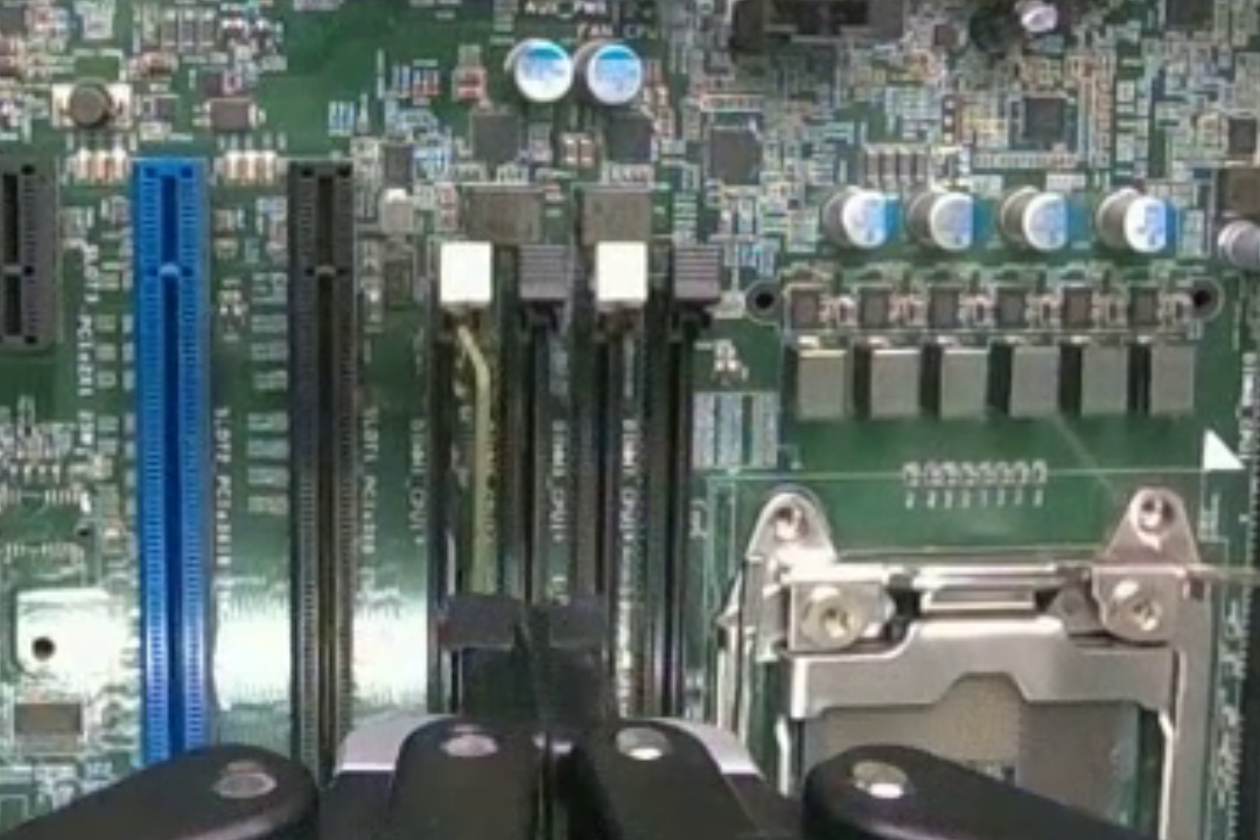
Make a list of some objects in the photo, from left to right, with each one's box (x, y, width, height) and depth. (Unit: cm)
blue PCIe slot: [133, 158, 77, 605]; 18.3 cm
black PCIe slot: [287, 161, 73, 613]; 19.0 cm
cylindrical capacitor: [578, 42, 66, 66]; 18.6 cm
cylindrical capacitor: [822, 186, 70, 66]; 19.0 cm
cylindrical capacitor: [906, 189, 74, 63]; 19.1 cm
cylindrical capacitor: [998, 189, 73, 63]; 19.1 cm
cylindrical capacitor: [1096, 189, 80, 67]; 19.3 cm

